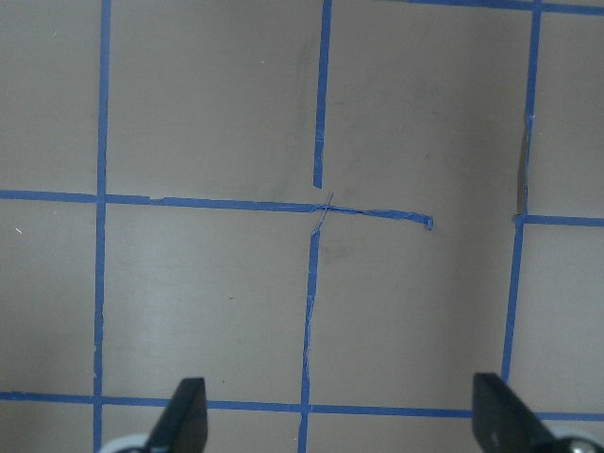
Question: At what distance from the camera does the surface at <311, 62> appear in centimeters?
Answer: Roughly 48.5 cm

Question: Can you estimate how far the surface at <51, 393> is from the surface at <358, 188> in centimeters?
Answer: Roughly 42.8 cm

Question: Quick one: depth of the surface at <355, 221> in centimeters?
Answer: Roughly 50.0 cm

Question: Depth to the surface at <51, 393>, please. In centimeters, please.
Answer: Roughly 50.8 cm

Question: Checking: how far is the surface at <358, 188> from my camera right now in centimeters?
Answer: Roughly 49.7 cm

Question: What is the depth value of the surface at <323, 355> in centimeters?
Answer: Roughly 51.2 cm

